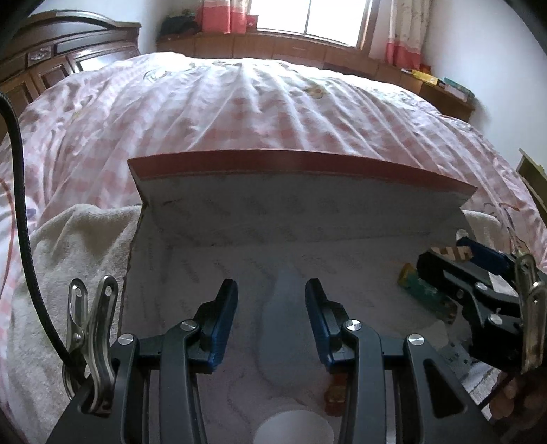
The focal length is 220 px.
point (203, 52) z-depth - 1519 millimetres.
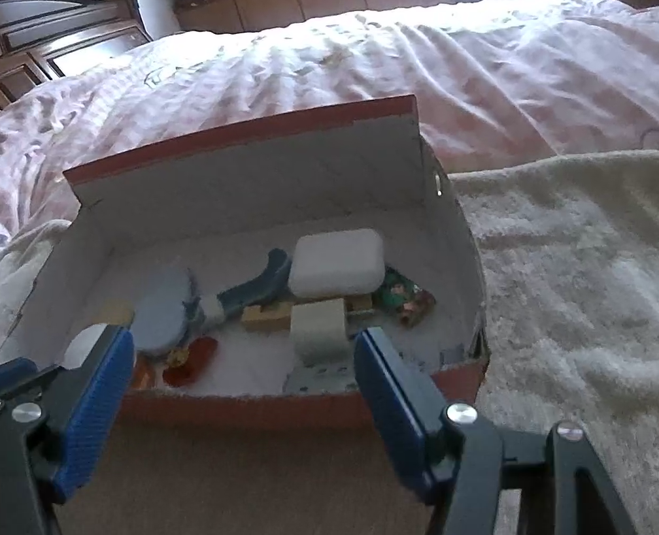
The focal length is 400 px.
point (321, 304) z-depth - 210 millimetres.
